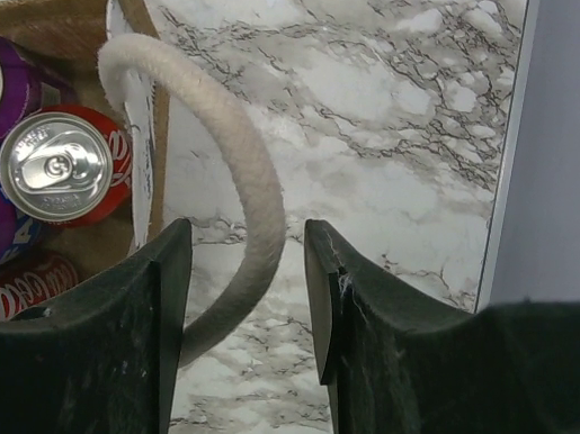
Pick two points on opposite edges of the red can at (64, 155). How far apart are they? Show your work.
Physical size ≈ 6.0 cm
Edges: (64, 105), (64, 225)
Size in pixels = 225 - 105 = 120 px
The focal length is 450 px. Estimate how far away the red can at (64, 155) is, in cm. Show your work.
Depth = focal length * physical size / size in pixels = 450 * 6.0 / 120 = 22.5 cm
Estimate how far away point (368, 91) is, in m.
0.356
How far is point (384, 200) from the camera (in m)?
0.360
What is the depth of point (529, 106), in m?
0.383
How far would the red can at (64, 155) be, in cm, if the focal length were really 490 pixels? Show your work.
Depth = focal length * physical size / size in pixels = 490 * 6.0 / 120 = 24.5 cm
